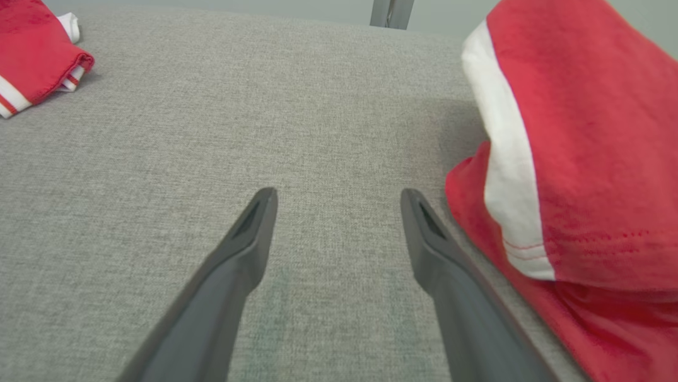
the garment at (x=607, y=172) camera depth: 10.2 centimeters
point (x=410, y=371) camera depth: 11.6 centimeters
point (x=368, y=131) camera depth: 19.4 centimeters
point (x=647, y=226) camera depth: 9.4 centimeters
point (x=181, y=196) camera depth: 14.8 centimeters
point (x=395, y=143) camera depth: 18.9 centimeters
